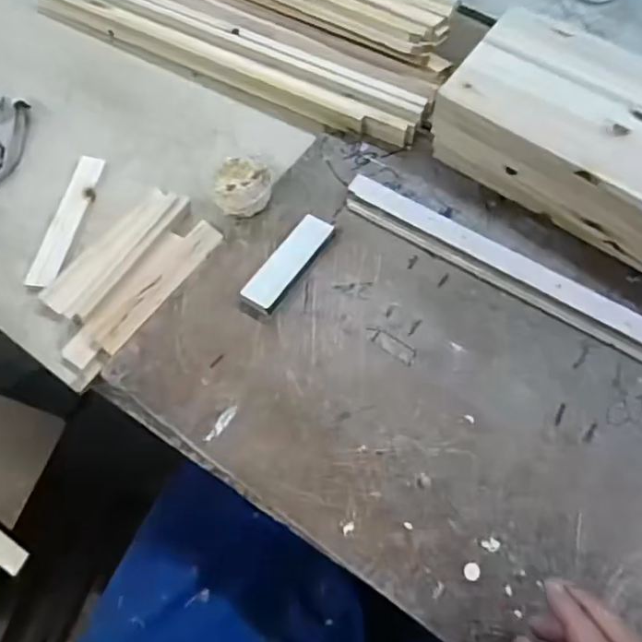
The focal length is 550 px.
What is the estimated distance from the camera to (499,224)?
22.20 inches

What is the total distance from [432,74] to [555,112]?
141 millimetres

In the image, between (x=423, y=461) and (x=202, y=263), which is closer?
(x=423, y=461)

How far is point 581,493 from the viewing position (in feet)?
1.515

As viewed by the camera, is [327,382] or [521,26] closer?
[327,382]

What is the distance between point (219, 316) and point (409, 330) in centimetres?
17.8

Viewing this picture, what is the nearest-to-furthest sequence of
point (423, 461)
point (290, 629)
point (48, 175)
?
point (423, 461) < point (290, 629) < point (48, 175)

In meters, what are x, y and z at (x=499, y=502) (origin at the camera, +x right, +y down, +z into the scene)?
(0.145, 0.147, 0.462)

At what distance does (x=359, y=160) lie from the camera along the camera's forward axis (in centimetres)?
59.7

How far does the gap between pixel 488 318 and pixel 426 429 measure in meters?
0.124

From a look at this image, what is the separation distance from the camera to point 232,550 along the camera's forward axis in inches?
21.74

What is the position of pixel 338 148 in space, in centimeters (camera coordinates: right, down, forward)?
(2.0, -19.1, 60.4)

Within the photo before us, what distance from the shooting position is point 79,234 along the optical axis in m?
0.546

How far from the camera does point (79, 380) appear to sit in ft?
1.628

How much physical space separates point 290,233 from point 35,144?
0.980 ft

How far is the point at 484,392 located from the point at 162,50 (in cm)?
53.4

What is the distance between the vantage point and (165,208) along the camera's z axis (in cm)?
54.1

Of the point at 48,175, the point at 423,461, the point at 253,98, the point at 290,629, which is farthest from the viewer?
the point at 253,98

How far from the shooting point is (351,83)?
60.0cm

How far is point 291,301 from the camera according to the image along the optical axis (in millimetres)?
527

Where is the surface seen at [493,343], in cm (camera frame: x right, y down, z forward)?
(15.8, 2.0, 51.1)

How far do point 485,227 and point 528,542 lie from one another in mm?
293
